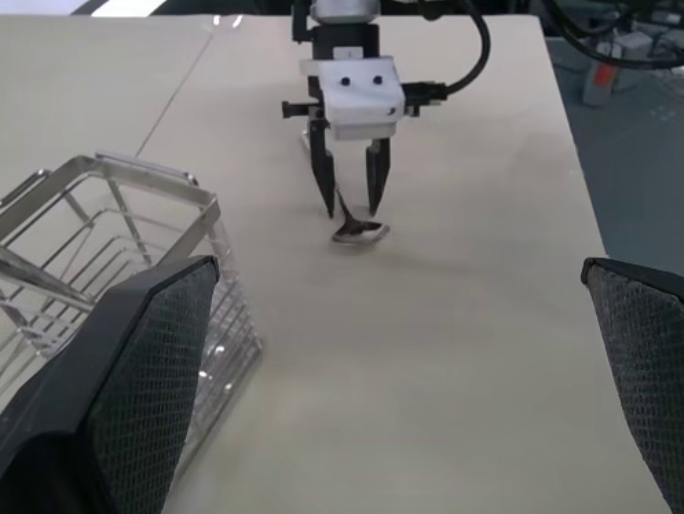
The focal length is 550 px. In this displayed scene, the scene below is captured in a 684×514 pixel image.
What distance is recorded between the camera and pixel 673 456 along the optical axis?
7.5 cm

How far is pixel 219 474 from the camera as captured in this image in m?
0.29

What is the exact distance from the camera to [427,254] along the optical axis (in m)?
0.38

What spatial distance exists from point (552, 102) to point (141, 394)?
51.3cm

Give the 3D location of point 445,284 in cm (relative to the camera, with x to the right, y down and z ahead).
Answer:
(6.8, 1.8, 35.7)

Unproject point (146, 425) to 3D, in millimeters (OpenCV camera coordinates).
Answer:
(-25, 22, 71)

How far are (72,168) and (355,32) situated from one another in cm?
18.8

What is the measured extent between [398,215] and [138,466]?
0.34 meters

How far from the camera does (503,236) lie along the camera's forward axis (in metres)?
0.38

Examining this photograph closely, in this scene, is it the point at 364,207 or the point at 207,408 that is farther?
the point at 364,207

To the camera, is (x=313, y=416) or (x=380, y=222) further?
(x=380, y=222)

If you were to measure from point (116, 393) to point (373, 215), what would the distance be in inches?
13.62

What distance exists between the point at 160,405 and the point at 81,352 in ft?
0.05

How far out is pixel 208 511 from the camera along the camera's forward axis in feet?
0.90

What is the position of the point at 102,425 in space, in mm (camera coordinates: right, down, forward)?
(-26, 19, 61)

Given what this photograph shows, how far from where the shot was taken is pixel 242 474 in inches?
11.22

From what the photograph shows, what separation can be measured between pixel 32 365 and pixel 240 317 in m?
0.14

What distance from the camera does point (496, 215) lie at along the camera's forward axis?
0.40 metres

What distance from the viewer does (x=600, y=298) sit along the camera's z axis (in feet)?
0.31

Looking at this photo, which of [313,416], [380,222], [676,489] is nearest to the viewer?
[676,489]

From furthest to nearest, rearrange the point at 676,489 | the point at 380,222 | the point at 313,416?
the point at 380,222 > the point at 313,416 > the point at 676,489

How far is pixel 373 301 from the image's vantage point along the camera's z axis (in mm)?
353
